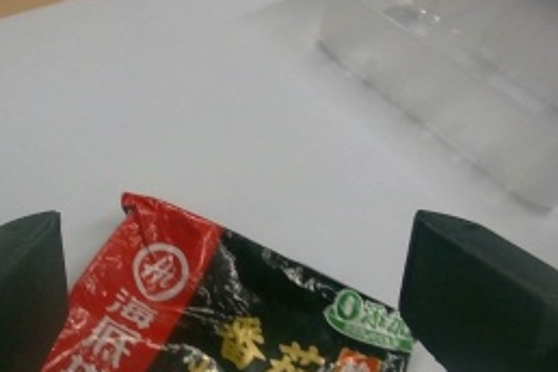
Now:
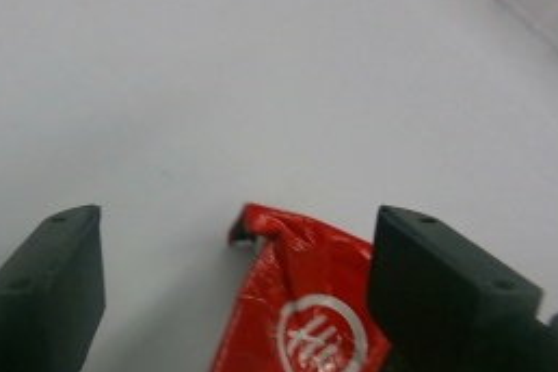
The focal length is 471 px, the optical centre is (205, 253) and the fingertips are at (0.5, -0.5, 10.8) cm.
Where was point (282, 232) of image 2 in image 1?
[136, 206]
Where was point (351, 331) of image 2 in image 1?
[181, 266]
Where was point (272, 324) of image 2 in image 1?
[131, 257]
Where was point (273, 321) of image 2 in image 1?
[132, 256]
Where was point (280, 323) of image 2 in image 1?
[137, 258]
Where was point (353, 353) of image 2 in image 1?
[181, 278]
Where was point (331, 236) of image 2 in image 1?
[169, 208]
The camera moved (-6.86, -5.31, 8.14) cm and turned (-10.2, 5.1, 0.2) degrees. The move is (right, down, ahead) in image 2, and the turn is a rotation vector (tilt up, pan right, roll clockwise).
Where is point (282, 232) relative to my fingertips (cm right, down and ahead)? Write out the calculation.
Same point in image 1: (136, 206)
Lens distortion: small
Without the rotation = (136, 206) rotated by (10.2, -5.1, -0.2) degrees = (89, 117)
Parallax in x = 89 − 282 = -193 px
Pixels from centre = 89 − 205 = -116 px
Depth = (focal length × move right − pixels from centre × move ahead) ÷ parallax = (471 × (-6.86) − (-116) × 8.14) ÷ (-193) = (-3231.06 − (-944.24)) ÷ (-193) = -2286.82 ÷ (-193) = 11.8 cm
Right of the camera = (x − centre x) × depth ÷ focal length = (282 − 205) × 11.8 ÷ 471 = 1.9 cm
Down from the camera = (y − centre y) × depth ÷ focal length = (232 − 253) × 11.8 ÷ 471 = -0.5 cm
Offset = (right, down, depth) − fingertips = (1.9, -0.5, 11.8) − (0.5, -0.5, 10.8) = (1.4, 0.0, 1.0) cm
Would closing now pinch that exact spot? maybe
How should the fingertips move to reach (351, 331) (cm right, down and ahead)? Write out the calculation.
Same point in image 1: (181, 266)
Lens distortion: small
Without the rotation = (181, 266) rotated by (10.2, -5.1, -0.2) degrees = (138, 181)
Parallax in x = 138 − 351 = -213 px
Pixels from centre = 138 − 205 = -67 px
Depth = (focal length × move right − pixels from centre × move ahead) ÷ parallax = (471 × (-6.86) − (-67) × 8.14) ÷ (-213) = (-3231.06 − (-545.38)) ÷ (-213) = -2685.68 ÷ (-213) = 12.6 cm
Right of the camera = (x − centre x) × depth ÷ focal length = (351 − 205) × 12.6 ÷ 471 = 3.9 cm
Down from the camera = (y − centre y) × depth ÷ focal length = (331 − 253) × 12.6 ÷ 471 = 2.1 cm
Offset = (right, down, depth) − fingertips = (3.9, 2.1, 12.6) − (0.5, -0.5, 10.8) = (3.4, 2.6, 1.8) cm
Would closing now pinch that exact spot? no
